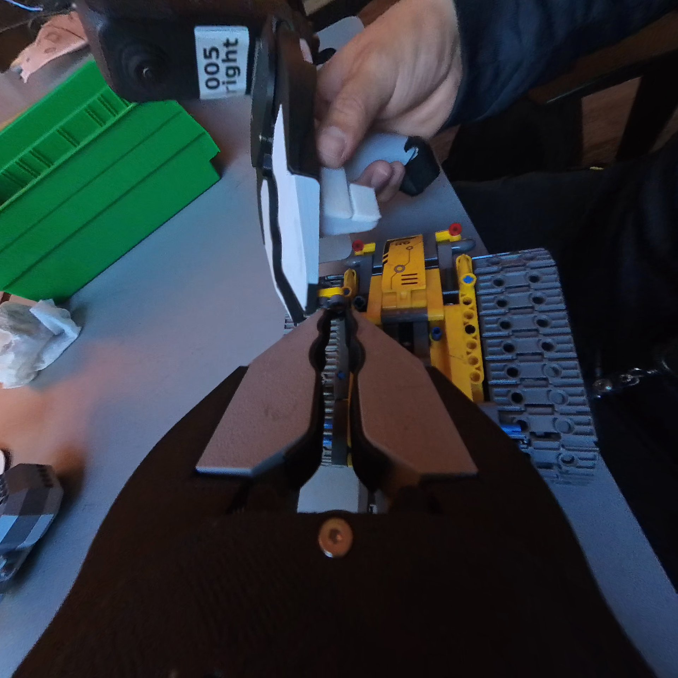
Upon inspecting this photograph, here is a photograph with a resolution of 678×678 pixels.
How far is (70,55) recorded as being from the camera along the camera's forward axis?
47.4 cm

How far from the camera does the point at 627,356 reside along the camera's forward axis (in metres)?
0.199

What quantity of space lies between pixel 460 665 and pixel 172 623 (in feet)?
0.131

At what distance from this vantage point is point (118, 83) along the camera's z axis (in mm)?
151

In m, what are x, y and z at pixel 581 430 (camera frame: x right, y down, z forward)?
(0.099, 0.037, 0.116)

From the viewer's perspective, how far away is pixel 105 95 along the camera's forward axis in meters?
0.381

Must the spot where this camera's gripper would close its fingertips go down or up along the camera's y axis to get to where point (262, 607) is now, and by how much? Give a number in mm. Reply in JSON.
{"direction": "down", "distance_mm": 55}

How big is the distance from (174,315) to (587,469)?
0.330 metres

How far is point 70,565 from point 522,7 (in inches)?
18.91

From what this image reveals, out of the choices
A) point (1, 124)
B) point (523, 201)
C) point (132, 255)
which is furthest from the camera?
point (1, 124)

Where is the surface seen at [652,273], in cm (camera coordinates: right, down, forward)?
(20.1, -4.2, 18.3)

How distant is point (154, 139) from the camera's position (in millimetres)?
289

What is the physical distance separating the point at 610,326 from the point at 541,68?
182 millimetres

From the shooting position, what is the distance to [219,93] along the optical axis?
18.2cm

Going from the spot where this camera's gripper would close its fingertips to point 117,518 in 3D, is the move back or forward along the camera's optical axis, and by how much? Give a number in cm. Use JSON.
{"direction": "back", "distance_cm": 9.6}

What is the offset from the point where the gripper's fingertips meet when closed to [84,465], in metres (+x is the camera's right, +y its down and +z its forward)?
(-0.224, 0.127, 0.099)

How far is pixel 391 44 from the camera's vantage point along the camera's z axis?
0.148m

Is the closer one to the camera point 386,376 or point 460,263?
point 386,376

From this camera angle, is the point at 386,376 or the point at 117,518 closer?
the point at 117,518

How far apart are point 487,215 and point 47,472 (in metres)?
0.486

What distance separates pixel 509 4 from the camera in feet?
0.526

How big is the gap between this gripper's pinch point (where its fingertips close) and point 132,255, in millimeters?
336

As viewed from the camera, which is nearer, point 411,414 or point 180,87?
point 411,414

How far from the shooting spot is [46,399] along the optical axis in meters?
0.299

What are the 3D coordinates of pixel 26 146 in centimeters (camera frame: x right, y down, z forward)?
(-41.4, -25.5, 37.7)

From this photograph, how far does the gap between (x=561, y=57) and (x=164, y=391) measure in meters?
0.389

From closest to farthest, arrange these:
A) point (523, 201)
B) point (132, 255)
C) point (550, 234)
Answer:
point (550, 234) → point (523, 201) → point (132, 255)
